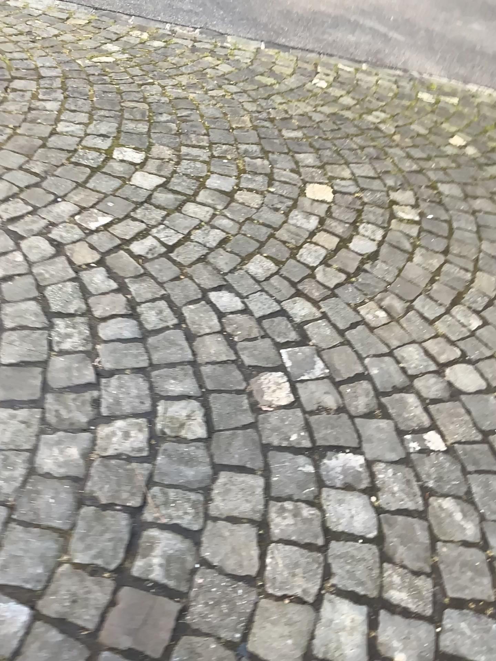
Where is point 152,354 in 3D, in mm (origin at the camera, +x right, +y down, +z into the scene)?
(-217, 69, 1255)

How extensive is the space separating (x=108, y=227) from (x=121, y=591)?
0.99 m

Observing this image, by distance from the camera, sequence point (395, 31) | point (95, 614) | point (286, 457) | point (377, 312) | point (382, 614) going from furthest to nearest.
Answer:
point (395, 31) > point (377, 312) > point (286, 457) > point (382, 614) > point (95, 614)

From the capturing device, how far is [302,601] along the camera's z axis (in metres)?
0.92

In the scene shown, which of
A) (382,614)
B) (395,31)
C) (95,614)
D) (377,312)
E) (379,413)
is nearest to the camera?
(95,614)

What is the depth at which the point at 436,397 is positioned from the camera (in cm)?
133

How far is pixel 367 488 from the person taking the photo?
1.11m

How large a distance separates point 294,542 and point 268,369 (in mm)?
416

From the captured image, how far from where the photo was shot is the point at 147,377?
1.20m

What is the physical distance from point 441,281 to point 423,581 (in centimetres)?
95

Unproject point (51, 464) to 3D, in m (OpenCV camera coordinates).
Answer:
(-0.36, 0.26, 1.02)

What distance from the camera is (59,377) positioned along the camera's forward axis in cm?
116

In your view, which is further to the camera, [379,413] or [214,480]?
[379,413]

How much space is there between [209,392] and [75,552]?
43 centimetres

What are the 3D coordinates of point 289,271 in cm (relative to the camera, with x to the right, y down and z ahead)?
(12, -15, 158)

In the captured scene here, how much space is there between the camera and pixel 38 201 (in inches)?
62.1

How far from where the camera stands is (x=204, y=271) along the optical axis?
150cm

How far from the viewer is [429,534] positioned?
41.4 inches

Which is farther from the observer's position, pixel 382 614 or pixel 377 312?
pixel 377 312

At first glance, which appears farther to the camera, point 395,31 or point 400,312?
point 395,31

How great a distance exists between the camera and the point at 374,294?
62.0 inches

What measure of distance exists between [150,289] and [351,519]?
0.74 metres

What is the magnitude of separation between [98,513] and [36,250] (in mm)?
752
